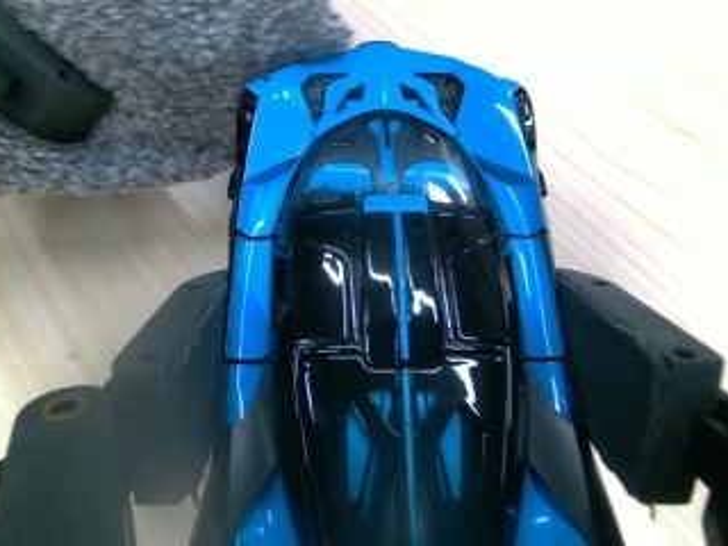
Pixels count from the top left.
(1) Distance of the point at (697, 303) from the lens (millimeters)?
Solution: It's about 189 millimeters away.
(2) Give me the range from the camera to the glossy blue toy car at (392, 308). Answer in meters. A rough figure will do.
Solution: Roughly 0.07 meters.
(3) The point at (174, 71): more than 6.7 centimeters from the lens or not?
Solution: yes
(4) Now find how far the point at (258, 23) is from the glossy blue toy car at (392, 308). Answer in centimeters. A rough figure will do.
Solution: Just about 8 centimeters.
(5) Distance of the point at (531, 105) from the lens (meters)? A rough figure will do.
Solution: Roughly 0.10 meters.
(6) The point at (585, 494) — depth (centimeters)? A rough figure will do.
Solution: The depth is 7 centimeters.
